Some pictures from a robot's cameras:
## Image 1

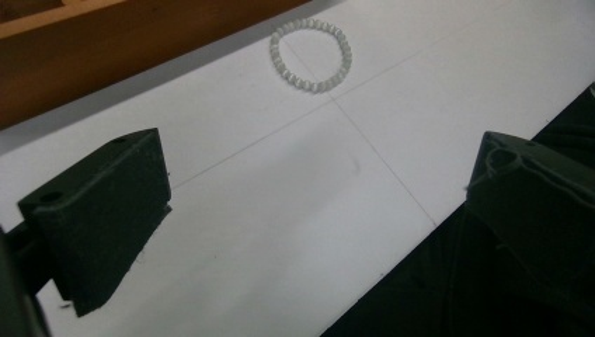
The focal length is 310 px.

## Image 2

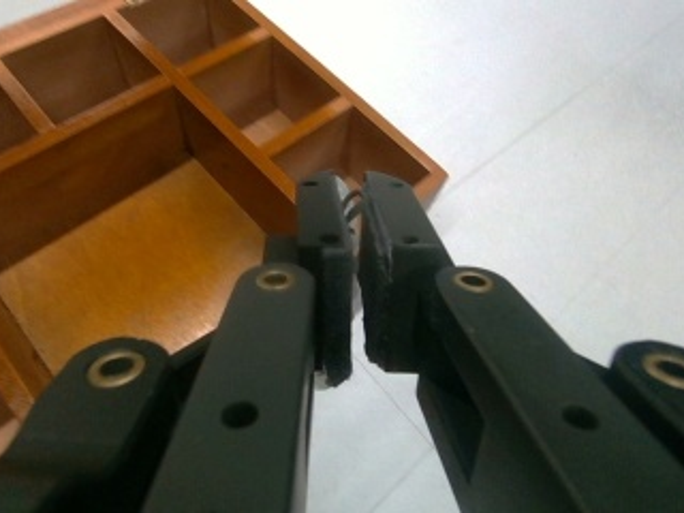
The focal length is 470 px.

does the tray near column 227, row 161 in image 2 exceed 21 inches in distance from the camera No.
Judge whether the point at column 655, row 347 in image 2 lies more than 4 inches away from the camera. No.
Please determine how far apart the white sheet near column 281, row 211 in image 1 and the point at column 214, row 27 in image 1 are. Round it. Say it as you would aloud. Five inches.
